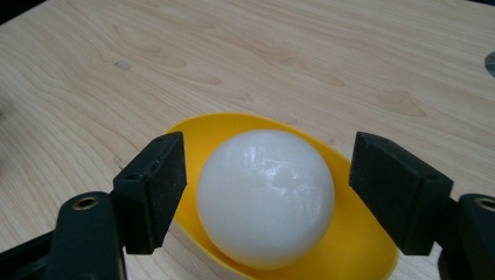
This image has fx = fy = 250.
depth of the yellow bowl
It's about 5 inches away.
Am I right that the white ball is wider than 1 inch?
yes
